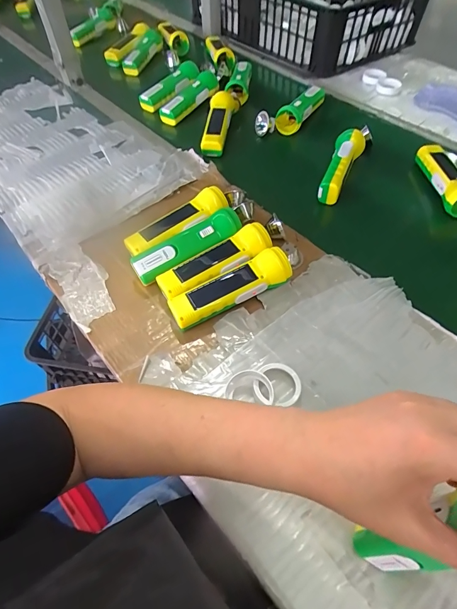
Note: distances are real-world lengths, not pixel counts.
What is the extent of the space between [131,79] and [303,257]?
2.393 ft

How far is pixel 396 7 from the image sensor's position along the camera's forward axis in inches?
33.73

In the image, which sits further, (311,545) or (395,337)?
(395,337)

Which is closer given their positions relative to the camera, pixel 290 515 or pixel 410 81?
pixel 290 515

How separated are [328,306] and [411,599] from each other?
297 millimetres

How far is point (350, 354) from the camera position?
1.373 ft

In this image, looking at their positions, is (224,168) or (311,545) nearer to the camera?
(311,545)

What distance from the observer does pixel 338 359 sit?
41.5 centimetres

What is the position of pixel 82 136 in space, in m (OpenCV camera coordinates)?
(-0.304, -0.351, 0.727)

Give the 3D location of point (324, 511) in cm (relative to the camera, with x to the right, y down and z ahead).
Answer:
(8.9, 19.3, 32.5)

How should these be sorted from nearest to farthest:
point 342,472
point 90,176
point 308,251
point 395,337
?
point 342,472, point 395,337, point 308,251, point 90,176

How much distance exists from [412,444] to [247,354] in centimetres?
25.2

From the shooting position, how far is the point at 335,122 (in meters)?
0.783

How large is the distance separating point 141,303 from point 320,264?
260 mm

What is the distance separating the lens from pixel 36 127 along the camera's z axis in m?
0.763

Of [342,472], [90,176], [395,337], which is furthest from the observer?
[90,176]

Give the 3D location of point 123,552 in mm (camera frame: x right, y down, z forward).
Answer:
(-60, 141, 199)

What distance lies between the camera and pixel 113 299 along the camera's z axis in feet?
1.585

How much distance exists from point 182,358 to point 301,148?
0.576 meters

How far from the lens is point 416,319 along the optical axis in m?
0.445

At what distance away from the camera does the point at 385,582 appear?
297mm

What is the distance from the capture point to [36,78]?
85.9cm
